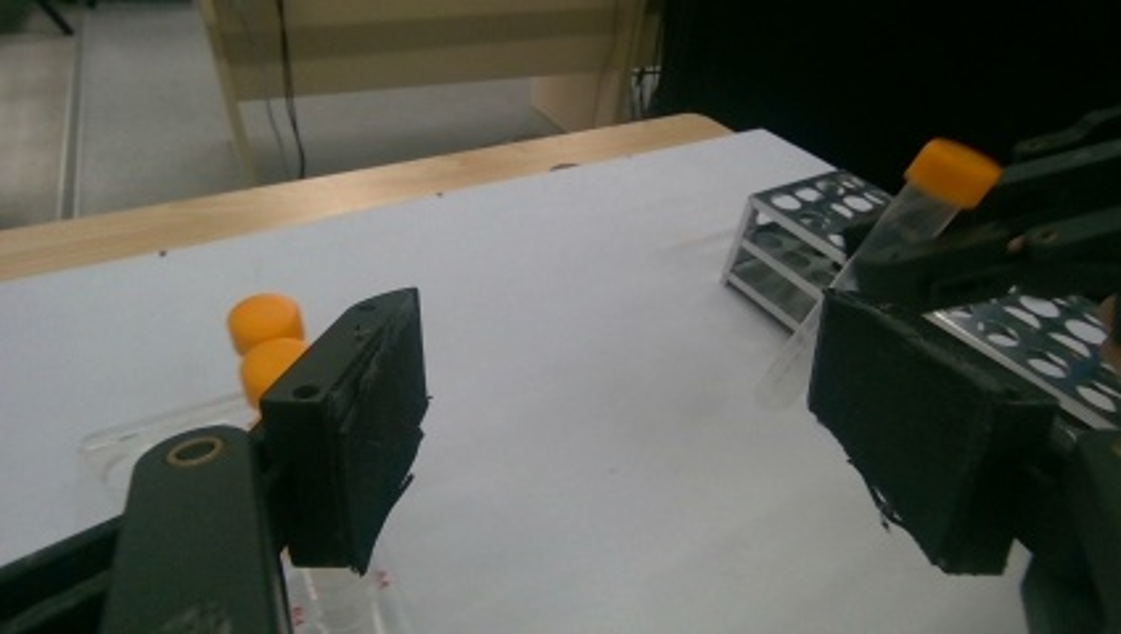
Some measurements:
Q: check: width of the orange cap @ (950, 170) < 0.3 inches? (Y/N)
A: N
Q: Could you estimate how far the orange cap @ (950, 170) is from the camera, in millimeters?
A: around 154 millimeters
